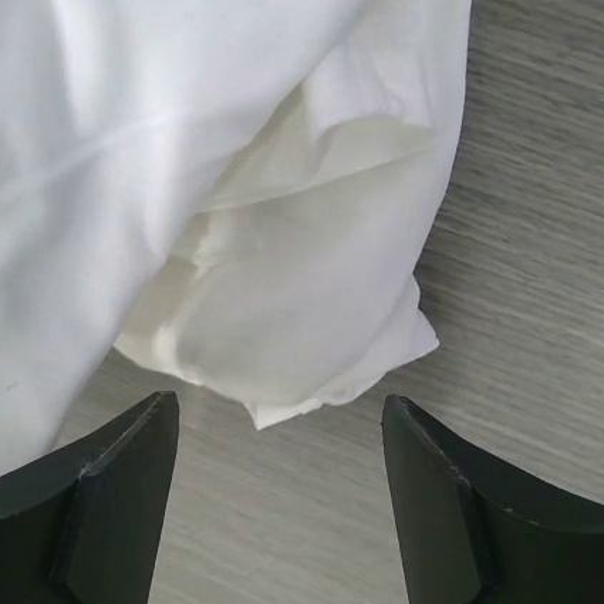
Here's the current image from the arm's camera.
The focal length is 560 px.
claw tip to the cloth at column 198, row 184 distance: 6.2 centimetres
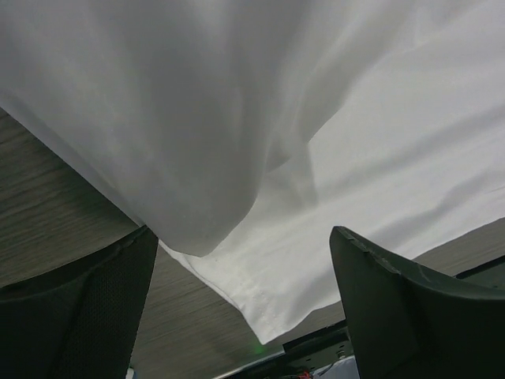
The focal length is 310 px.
claw tip to the cloth at column 353, row 114 distance: 7.1 centimetres
